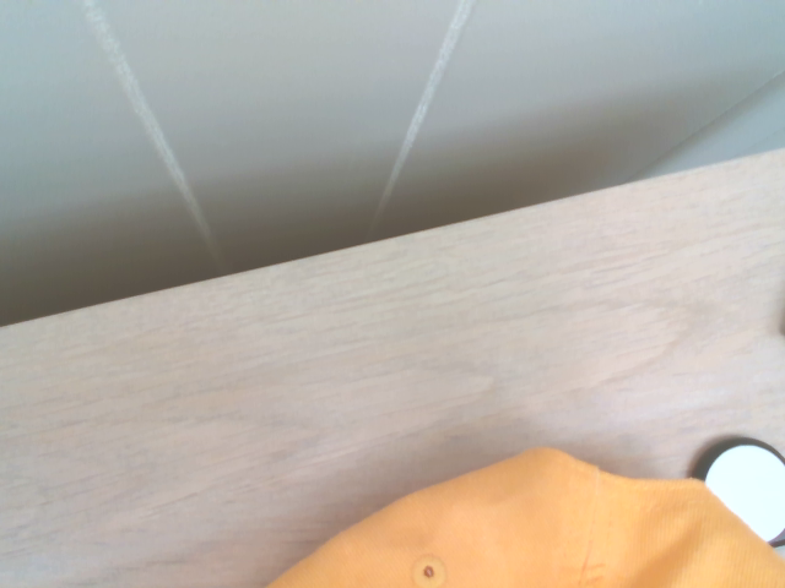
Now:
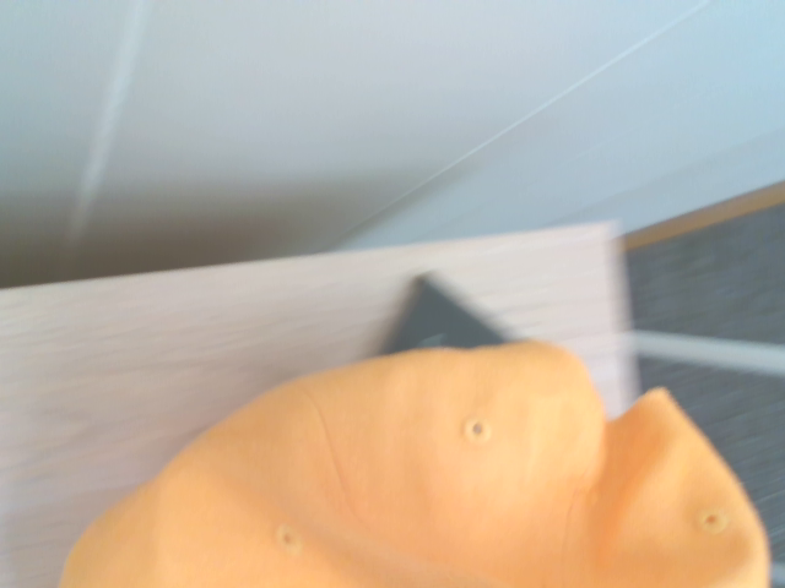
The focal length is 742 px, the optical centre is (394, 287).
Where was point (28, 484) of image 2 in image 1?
[405, 467]
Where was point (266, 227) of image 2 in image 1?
[557, 182]
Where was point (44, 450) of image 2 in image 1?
[417, 429]
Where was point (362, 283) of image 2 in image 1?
[746, 216]
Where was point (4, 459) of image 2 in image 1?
[378, 441]
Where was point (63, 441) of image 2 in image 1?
[434, 419]
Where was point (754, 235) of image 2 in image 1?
out of view
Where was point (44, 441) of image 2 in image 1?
[416, 420]
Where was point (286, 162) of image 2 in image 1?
[602, 94]
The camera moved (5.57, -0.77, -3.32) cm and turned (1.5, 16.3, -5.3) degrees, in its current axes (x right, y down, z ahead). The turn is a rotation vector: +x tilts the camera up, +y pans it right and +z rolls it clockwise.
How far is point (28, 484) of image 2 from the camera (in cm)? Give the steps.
In image 1: (405, 467)
Lens distortion: small
Without the rotation = (405, 467) rotated by (-1.5, -16.3, 5.3) degrees = (170, 486)
Disparity in x = 170 - 28 = 142 px
Pixels from centre = 170 - 394 = -224 px
Depth = (focal length * move right - pixels from centre * move ahead) / disparity = (742 * 5.57 - (-224) * (-3.32)) / 142 = (4132.94 - 743.68) / 142 = 3389.26 / 142 = 23.9 cm
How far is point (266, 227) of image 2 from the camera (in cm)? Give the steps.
In image 1: (557, 182)
Lens distortion: small
Without the rotation = (557, 182) rotated by (-1.5, -16.3, 5.3) degrees = (351, 209)
Disparity in x = 351 - 266 = 85 px
Pixels from centre = 351 - 394 = -43 px
Depth = (focal length * move right - pixels from centre * move ahead) / disparity = (742 * 5.57 - (-43) * (-3.32)) / 85 = (4132.94 - 142.76) / 85 = 3990.18 / 85 = 46.9 cm
